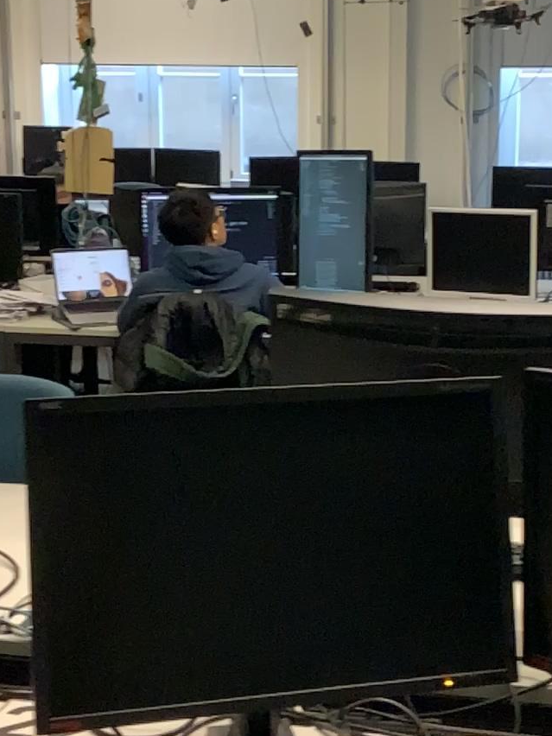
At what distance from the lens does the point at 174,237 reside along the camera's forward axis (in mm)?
4784

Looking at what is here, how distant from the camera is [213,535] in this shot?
1.55 metres

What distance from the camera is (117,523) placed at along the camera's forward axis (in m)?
1.52

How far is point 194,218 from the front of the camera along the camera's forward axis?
15.7ft

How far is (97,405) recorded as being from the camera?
154cm

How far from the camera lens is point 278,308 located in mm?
2216

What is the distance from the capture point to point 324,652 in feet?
5.15

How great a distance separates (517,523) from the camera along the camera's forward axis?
1.64 meters
